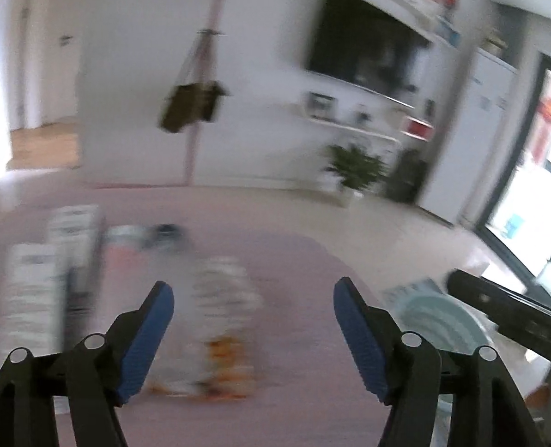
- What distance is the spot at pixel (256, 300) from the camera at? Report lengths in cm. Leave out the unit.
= 28.7
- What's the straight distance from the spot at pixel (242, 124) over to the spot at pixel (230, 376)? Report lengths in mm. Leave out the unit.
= 1723
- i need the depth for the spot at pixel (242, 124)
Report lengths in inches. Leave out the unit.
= 68.7
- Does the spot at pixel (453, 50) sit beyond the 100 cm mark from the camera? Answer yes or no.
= Yes.
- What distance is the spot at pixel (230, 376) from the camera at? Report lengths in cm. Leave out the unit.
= 20.9
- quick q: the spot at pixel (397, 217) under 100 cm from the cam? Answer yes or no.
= No.
